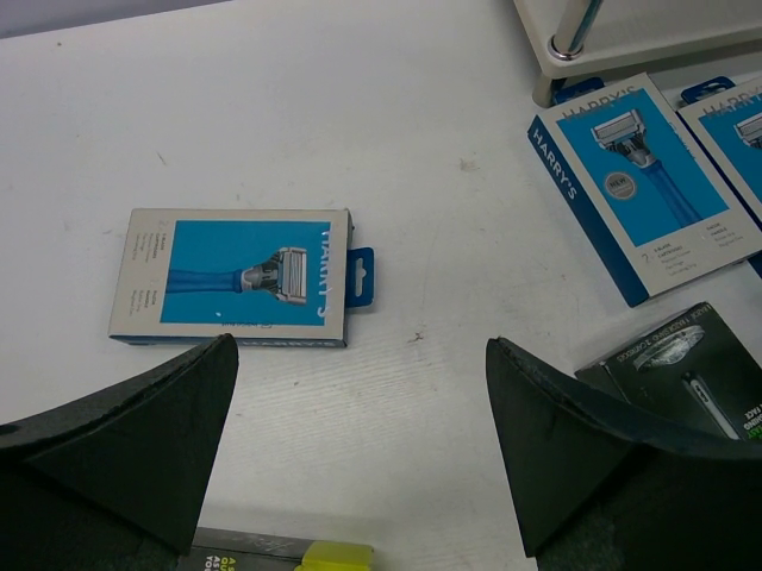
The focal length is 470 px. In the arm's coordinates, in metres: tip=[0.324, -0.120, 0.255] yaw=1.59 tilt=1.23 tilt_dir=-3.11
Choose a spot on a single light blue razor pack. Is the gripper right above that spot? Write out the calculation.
Single light blue razor pack: pixel (232, 280)
Where the gripper would land: (381, 412)
Offset right in the image ≈ -0.121 m
Offset up in the image ≈ 0.100 m
Image right, in the arm's axes = (cos(yaw), sin(yaw)) = (cos(1.59), sin(1.59)) = (-0.019, 1.000)
Image up, in the arm's axes = (-sin(yaw), cos(yaw)) = (-1.000, -0.019)
Move = offset right * image right + offset up * image up = -0.121 * (-0.019, 1.000) + 0.100 * (-1.000, -0.019) = (-0.098, -0.123) m
Goal = tip + move = (0.324, -0.120) + (-0.098, -0.123) = (0.226, -0.243) m
Length of the move = sqrt((-0.098)^2 + (-0.123)^2) = 0.157 m
Lined up (within 0.02 m)? 0.157 >= 0.02, so no
